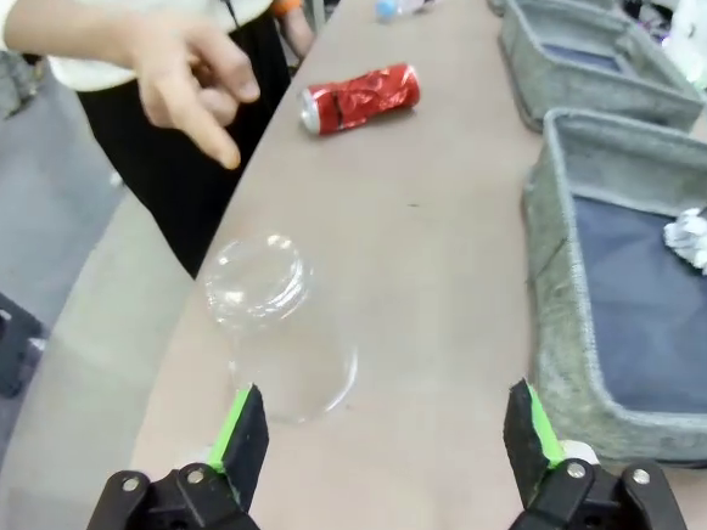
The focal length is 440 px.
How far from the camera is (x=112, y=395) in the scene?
49.70 inches

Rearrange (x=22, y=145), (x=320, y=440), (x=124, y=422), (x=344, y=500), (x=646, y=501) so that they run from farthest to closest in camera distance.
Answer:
(x=22, y=145), (x=124, y=422), (x=320, y=440), (x=344, y=500), (x=646, y=501)

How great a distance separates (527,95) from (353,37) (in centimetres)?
30.2

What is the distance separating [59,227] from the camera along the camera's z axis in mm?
1768

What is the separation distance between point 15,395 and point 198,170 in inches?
54.95

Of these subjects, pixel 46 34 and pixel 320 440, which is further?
pixel 46 34

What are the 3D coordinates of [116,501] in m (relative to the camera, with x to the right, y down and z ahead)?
(-0.054, 0.053, 0.079)

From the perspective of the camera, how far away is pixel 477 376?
28.8 centimetres

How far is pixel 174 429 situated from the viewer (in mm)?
278

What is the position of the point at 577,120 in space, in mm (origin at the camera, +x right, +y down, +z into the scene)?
(198, -131, 345)

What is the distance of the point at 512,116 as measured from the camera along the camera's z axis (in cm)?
46.8

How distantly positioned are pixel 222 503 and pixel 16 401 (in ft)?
5.774

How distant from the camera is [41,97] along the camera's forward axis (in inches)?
106.18

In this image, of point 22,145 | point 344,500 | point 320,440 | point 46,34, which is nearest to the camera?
point 344,500

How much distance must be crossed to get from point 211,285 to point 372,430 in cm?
14.0

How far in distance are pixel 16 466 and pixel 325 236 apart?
5.084ft

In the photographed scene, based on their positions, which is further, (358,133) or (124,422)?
(124,422)

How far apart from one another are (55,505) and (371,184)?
1.428 m

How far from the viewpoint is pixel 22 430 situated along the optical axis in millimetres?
1182

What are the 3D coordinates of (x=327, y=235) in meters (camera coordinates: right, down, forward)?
(-0.022, -0.025, 0.374)

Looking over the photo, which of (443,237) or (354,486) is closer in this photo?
(354,486)

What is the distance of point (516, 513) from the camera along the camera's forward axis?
229 mm

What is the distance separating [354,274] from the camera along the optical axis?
34.8 cm
